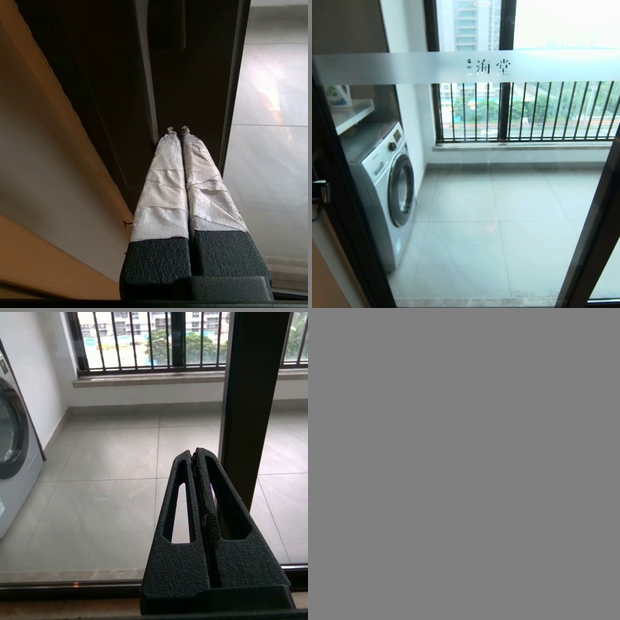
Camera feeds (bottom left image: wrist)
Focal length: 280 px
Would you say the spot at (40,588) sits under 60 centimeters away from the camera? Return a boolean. False
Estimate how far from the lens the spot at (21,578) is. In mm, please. 1258 millimeters
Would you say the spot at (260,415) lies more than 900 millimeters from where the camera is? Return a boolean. False
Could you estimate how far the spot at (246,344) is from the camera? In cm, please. 47.5 centimeters
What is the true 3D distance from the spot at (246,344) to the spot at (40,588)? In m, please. 1.160 meters
